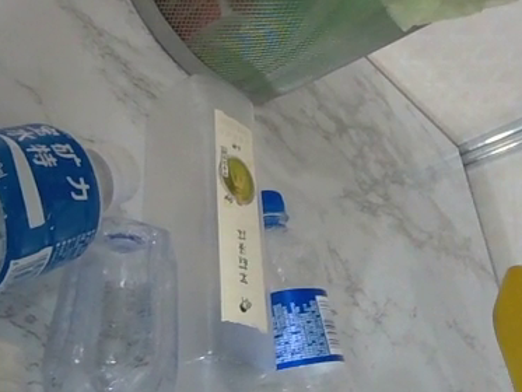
Is the strip of image to the left of the blue-labelled bottle seen at x=23, y=200 narrower than the strip to its right?
yes

Would pulling the blue-labelled bottle seen at x=23, y=200 to the left bring it closer to the centre of the photo?
no

